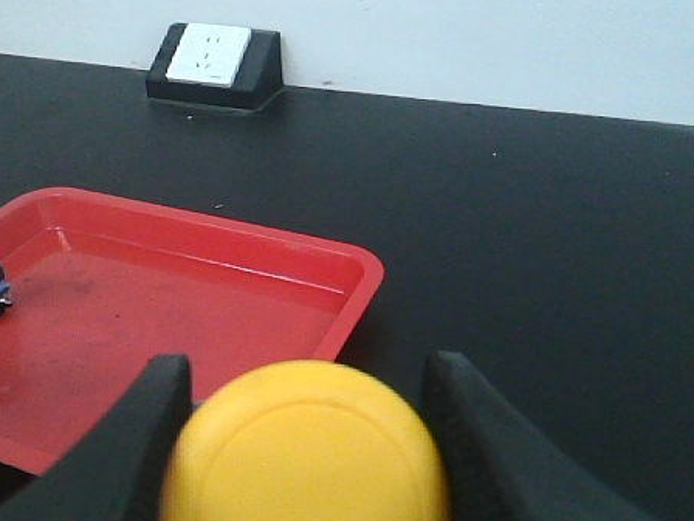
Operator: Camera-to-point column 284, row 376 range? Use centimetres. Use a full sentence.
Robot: In camera coordinates, point column 284, row 376 has a depth of 11.0 centimeters.
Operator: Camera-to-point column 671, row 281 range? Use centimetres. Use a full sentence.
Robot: In camera coordinates, point column 671, row 281 has a depth of 60.3 centimeters.
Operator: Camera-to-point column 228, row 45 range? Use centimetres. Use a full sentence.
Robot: In camera coordinates, point column 228, row 45 has a depth of 91.2 centimeters.
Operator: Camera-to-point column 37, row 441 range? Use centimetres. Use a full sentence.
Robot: In camera coordinates, point column 37, row 441 has a depth of 45.6 centimeters.
